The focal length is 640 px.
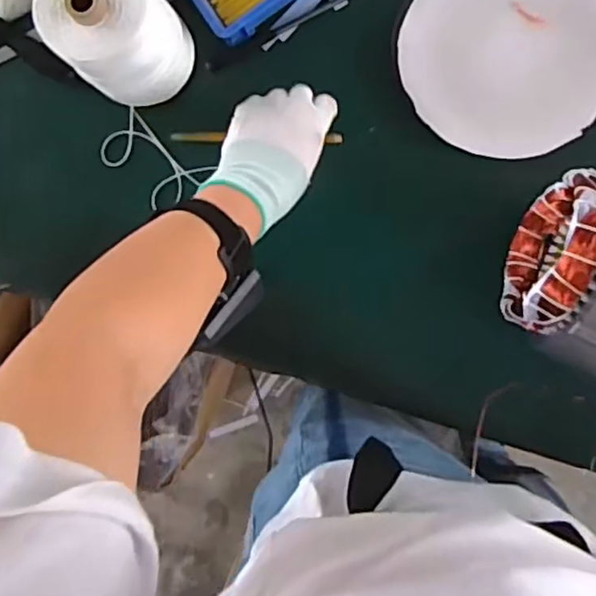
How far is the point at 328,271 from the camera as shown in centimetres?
63.2

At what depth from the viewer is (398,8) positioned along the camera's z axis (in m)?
0.575

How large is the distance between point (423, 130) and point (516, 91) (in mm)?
95

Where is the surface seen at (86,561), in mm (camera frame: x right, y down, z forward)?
(-71, 85, 236)

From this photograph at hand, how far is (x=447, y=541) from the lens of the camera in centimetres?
38.3

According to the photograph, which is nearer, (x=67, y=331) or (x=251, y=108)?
(x=67, y=331)

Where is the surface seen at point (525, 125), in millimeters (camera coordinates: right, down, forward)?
(215, -164, 583)

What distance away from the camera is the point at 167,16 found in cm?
52.2

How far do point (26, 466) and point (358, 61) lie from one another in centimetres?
49.4

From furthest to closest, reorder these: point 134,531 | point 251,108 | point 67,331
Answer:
point 251,108
point 67,331
point 134,531

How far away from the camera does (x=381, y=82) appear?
1.961 ft

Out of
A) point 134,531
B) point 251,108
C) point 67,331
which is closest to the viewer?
point 134,531

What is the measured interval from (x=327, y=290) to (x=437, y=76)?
23.4 centimetres

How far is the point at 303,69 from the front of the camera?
2.022ft

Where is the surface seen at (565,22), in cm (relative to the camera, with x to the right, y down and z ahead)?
(25.5, -26.3, 57.0)

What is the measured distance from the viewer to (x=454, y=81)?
0.589m

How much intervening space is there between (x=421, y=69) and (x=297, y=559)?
42.8 cm

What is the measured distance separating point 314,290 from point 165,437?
0.463 meters

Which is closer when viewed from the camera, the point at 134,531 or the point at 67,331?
the point at 134,531

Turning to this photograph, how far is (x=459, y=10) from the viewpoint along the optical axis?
0.582m

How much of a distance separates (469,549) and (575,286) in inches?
8.16

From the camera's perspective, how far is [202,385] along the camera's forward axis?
97.4 cm
